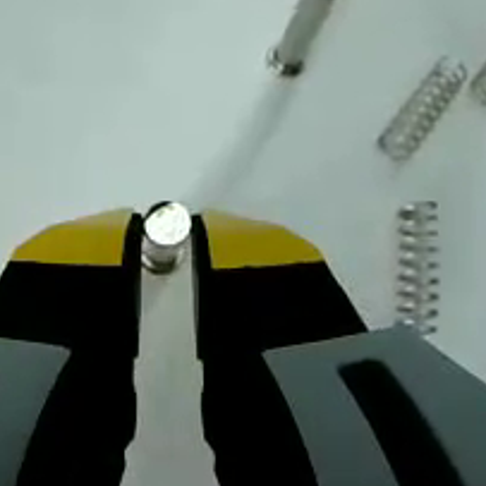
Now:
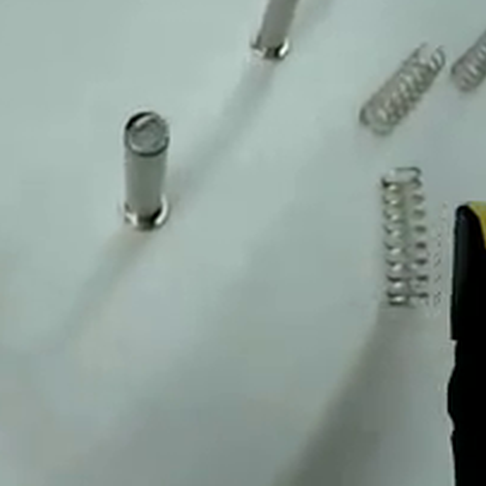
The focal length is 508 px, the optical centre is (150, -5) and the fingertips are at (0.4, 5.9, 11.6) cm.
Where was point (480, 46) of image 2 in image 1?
out of view
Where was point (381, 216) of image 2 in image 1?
[397, 252]
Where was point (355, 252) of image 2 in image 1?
[371, 289]
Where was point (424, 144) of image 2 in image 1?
[441, 172]
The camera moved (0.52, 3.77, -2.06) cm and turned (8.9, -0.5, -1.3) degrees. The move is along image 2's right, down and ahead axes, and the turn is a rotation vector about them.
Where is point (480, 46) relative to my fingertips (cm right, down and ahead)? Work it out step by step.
Match in image 1: out of view, so can't triangulate
Depth by eye ≈ 20.6 cm
Right of the camera ≈ 15.8 cm
Down from the camera ≈ 2.5 cm
From the fingertips = (right, down, depth) - fingertips = (15.8, 2.5, 20.6) - (0.4, 5.9, 11.6) = (15.4, -3.4, 9.0) cm
Between the fingers? no
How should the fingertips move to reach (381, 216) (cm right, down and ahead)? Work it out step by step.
Match in image 1: (397, 252)
Lens distortion: too large to triangulate
Depth by eye ≈ 16.1 cm
Right of the camera ≈ 8.5 cm
Down from the camera ≈ 8.2 cm
From the fingertips = (right, down, depth) - fingertips = (8.5, 8.2, 16.1) - (0.4, 5.9, 11.6) = (8.1, 2.3, 4.5) cm
Between the fingers? no
